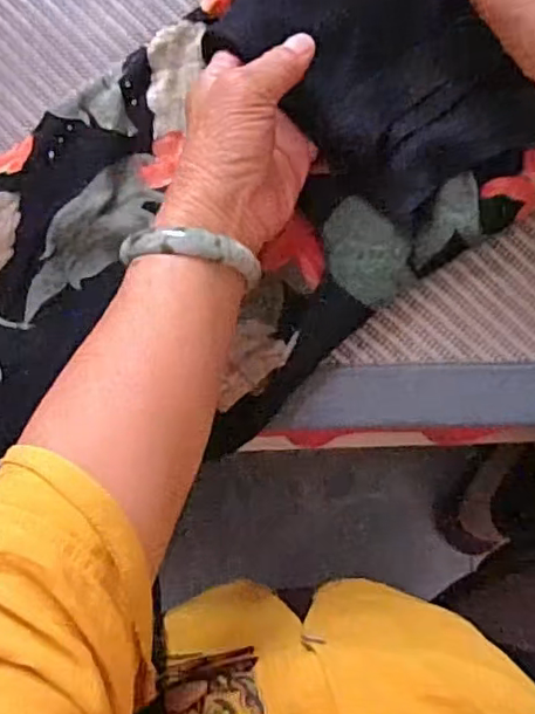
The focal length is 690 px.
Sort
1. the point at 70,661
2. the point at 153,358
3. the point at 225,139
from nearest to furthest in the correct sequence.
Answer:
the point at 70,661, the point at 153,358, the point at 225,139

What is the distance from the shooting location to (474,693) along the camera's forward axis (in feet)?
1.15

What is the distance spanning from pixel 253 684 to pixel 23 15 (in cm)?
40.7

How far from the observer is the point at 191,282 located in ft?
1.06

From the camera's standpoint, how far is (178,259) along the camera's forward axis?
1.075 ft

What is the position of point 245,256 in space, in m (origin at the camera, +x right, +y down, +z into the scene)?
(-0.013, -0.050, 0.345)

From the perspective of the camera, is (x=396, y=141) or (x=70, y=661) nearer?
(x=70, y=661)

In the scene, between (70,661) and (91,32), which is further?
(91,32)

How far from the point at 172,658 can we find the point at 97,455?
19.0cm

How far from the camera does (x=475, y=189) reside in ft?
1.34

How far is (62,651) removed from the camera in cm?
23.8

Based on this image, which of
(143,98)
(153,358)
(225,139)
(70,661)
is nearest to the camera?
(70,661)

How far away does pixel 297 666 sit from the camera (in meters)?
0.35

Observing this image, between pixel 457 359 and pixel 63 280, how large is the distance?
24.1cm

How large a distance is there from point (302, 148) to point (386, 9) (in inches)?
3.59

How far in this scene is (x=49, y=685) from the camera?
0.754ft

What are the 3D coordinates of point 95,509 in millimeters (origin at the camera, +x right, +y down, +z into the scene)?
(-69, 60, 269)

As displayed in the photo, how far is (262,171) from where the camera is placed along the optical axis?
0.35 metres

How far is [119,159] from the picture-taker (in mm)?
407

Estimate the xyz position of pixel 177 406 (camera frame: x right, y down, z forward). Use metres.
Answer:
(-0.042, 0.022, 0.309)

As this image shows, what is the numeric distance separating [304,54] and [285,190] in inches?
2.71

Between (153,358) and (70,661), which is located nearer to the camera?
(70,661)

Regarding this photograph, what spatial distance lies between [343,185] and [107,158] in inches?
5.52
